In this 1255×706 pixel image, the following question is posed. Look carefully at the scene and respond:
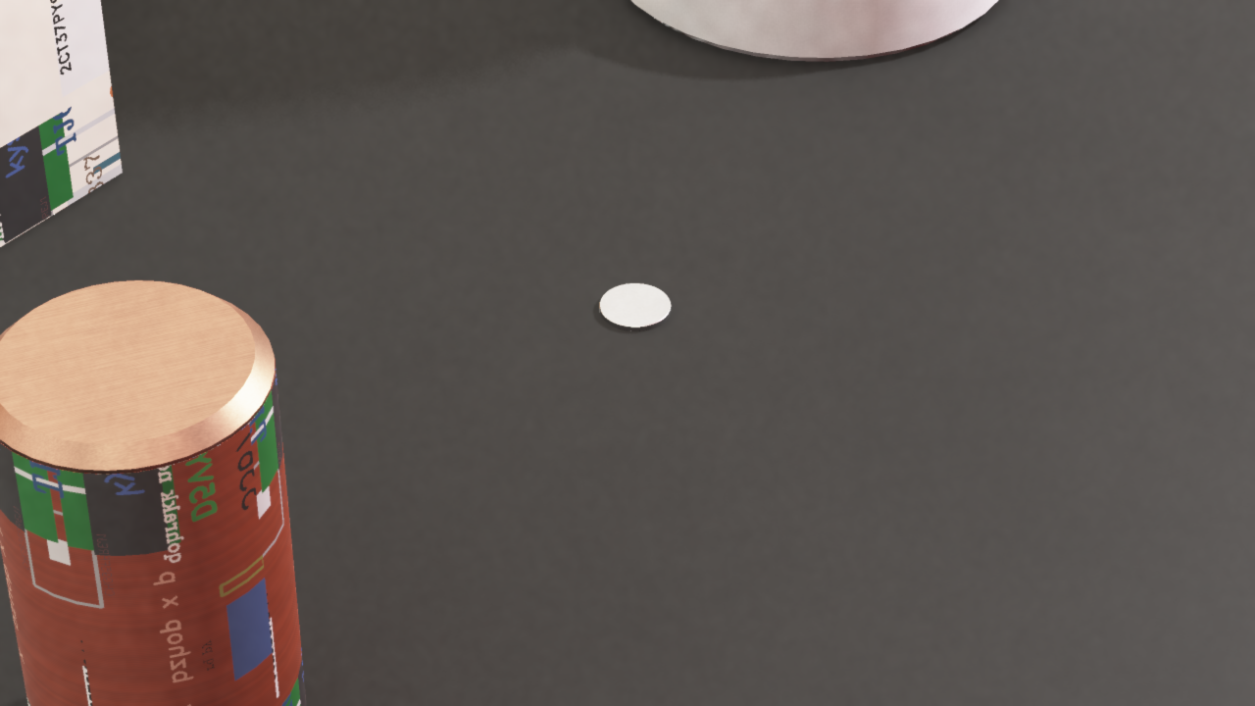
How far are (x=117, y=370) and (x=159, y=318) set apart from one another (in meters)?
0.020

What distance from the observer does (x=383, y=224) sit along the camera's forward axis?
888 mm

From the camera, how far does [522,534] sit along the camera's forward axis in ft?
2.546

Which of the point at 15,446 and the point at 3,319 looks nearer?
the point at 15,446

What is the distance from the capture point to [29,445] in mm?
619

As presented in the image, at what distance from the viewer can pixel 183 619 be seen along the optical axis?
0.645 m

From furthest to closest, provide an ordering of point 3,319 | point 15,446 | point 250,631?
point 3,319, point 250,631, point 15,446

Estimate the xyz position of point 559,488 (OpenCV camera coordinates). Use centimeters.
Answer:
(-1.9, 3.7, 79.1)

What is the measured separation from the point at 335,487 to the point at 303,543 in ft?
0.078

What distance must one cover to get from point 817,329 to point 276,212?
0.570 ft

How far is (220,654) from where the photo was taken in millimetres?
657

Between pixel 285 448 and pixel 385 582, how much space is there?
0.206 ft

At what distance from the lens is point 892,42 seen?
3.139 feet

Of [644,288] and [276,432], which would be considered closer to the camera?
[276,432]

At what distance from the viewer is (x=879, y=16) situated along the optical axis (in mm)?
949

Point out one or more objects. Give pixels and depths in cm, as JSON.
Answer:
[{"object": "coin", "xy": [634, 307], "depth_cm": 85.2}]

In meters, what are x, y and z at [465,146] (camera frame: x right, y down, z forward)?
(-0.052, -0.066, 0.921)

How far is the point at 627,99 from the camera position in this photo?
3.092 feet
